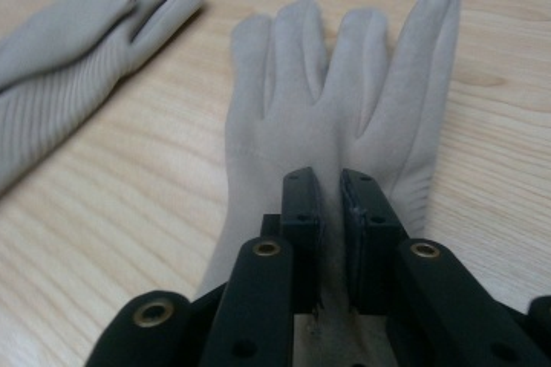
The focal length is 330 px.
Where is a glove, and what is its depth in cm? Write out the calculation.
Pixel: (45, 78)
Endpoints: (15, 33), (88, 115)
Size in the image = √((88 − 15)² + (115 − 33)²) = 110 px
Physical size ≈ 5.0 cm
Depth = focal length × physical size ÷ size in the image = 330 × 5.0 ÷ 110 = 15.0 cm
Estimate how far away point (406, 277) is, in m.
0.06
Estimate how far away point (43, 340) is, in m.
0.10
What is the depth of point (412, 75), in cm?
12.9
